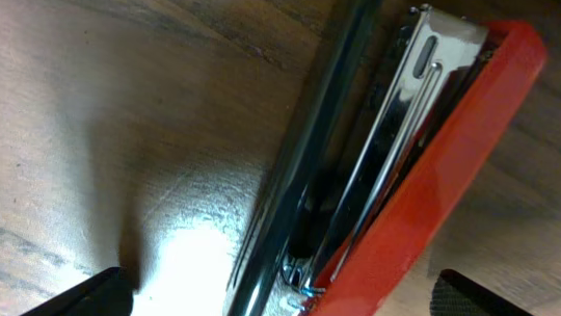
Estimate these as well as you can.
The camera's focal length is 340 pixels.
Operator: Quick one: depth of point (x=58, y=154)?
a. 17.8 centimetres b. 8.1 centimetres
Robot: b. 8.1 centimetres
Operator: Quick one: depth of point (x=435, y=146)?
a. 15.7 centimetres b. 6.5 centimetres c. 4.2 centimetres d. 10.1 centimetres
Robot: b. 6.5 centimetres
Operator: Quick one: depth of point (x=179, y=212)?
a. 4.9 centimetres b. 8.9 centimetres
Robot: b. 8.9 centimetres
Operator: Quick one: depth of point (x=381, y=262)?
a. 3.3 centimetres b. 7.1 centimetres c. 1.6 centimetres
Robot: b. 7.1 centimetres
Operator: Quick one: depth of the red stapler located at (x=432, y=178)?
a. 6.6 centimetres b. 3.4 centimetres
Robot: a. 6.6 centimetres
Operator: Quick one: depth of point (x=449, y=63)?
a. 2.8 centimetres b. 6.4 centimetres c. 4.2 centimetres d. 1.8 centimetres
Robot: b. 6.4 centimetres
